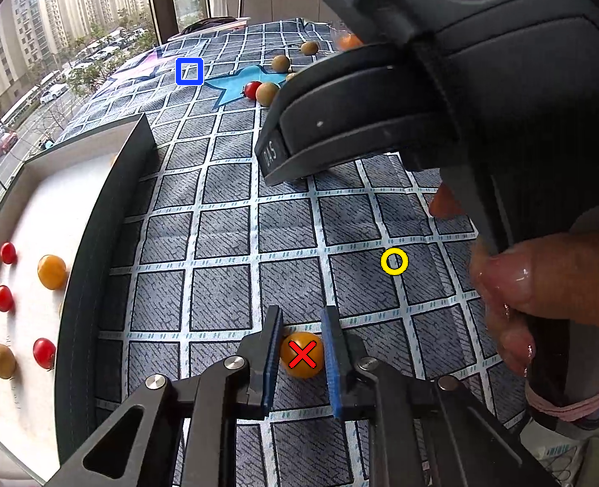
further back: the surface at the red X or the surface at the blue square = The surface at the blue square
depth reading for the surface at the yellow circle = 5.6in
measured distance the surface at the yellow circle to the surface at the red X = 3.0in
